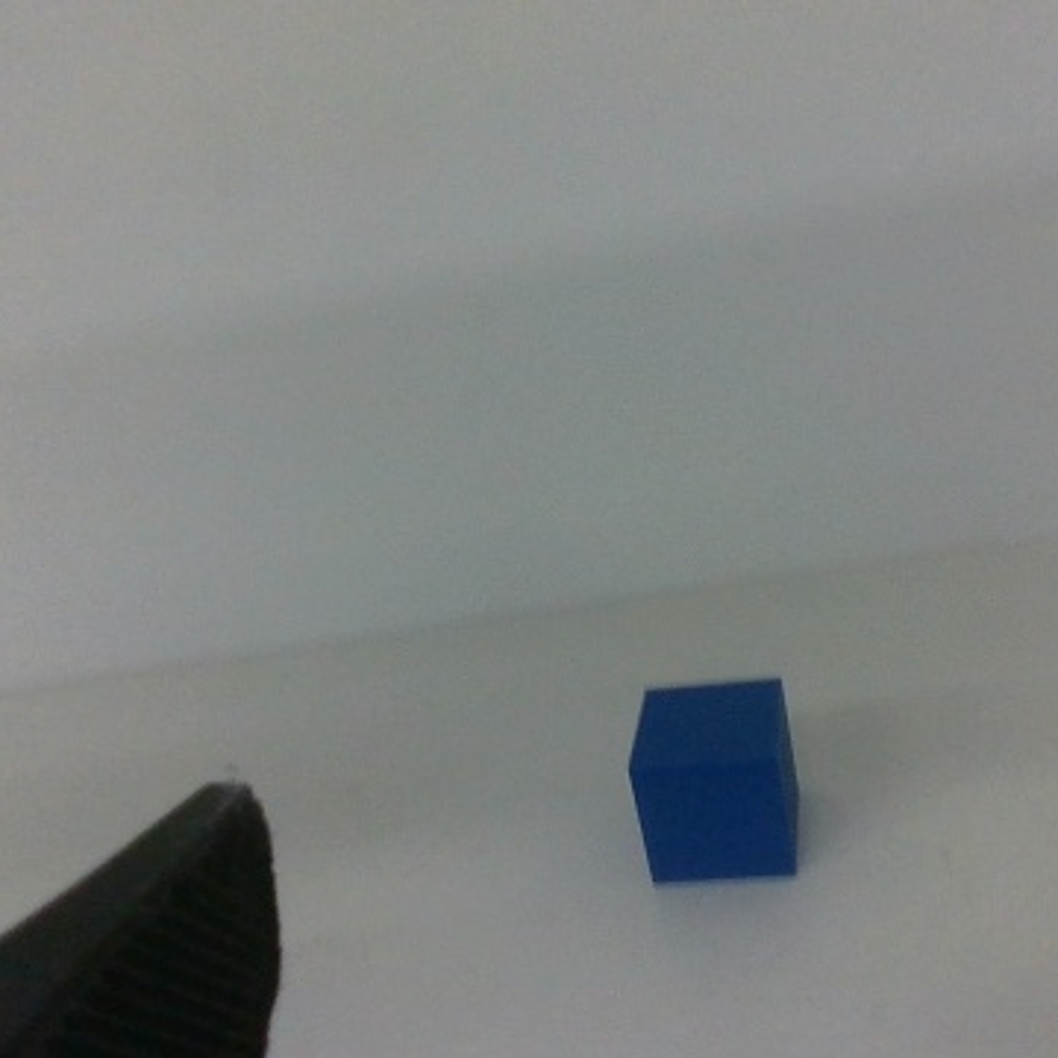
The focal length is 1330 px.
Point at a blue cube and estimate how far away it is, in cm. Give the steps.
Position in the image: (709, 765)
Endpoints: (705, 684), (722, 878)
Size in the image = √((722 - 705)² + (878 - 684)²) = 195 px
Real size ≈ 6.5 cm
Depth = focal length × real size / size in the image = 1330 × 6.5 / 195 = 44.3 cm
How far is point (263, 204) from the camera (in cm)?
59.4
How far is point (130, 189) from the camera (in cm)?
59.2
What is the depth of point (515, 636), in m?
0.63
